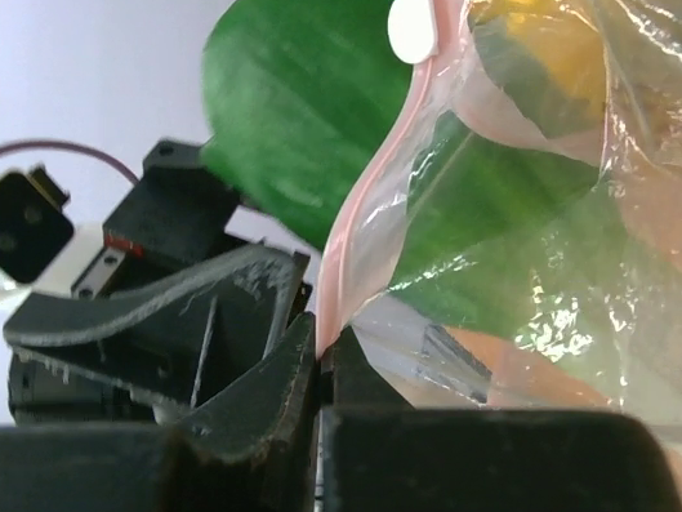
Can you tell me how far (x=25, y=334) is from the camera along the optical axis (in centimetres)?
20.0

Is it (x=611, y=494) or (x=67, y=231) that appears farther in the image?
(x=67, y=231)

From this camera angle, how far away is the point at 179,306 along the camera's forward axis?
187 millimetres

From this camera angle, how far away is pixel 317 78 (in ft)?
0.56

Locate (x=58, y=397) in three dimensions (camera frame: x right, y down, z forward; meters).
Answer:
(-0.146, 0.073, 0.286)

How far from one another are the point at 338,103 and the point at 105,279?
138 mm

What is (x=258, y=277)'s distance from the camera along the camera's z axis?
0.566 ft

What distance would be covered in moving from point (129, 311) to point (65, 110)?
669 millimetres

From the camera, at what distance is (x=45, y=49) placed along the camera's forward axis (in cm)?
72.6

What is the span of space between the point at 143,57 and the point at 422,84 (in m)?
0.69

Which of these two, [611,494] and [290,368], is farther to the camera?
[290,368]

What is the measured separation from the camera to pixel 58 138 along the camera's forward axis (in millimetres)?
756

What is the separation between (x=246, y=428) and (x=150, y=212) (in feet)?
0.68

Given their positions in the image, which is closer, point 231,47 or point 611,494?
point 611,494

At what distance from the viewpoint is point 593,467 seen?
32 millimetres

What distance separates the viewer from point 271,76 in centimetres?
17.5

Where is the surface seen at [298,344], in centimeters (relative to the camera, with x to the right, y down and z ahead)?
(-0.9, 1.9, 11.9)

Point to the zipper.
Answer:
(373, 172)
